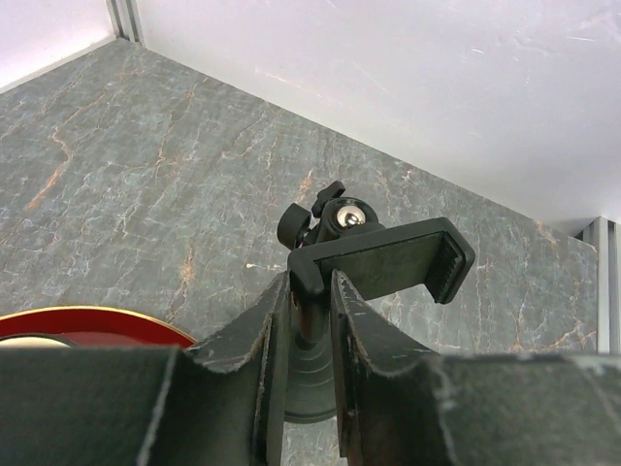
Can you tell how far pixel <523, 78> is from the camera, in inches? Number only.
15.9
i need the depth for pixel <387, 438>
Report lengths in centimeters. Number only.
5.6
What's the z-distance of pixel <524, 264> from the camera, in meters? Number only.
0.406
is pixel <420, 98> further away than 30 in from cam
Nope.
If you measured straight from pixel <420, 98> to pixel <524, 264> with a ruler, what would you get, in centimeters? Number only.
23.1
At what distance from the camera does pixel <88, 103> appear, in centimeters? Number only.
46.0
